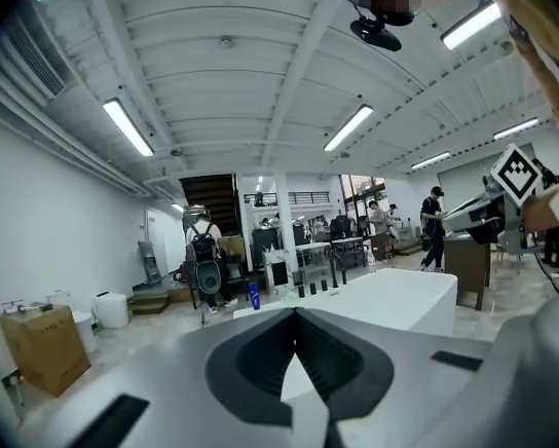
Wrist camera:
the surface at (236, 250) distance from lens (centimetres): 302.2
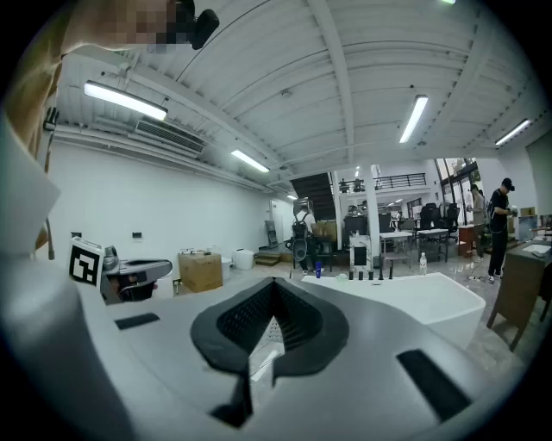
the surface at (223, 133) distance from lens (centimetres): 213.3
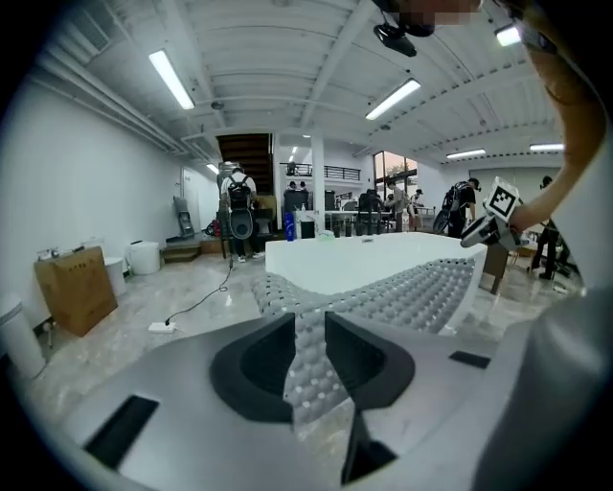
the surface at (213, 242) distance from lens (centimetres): 277.9
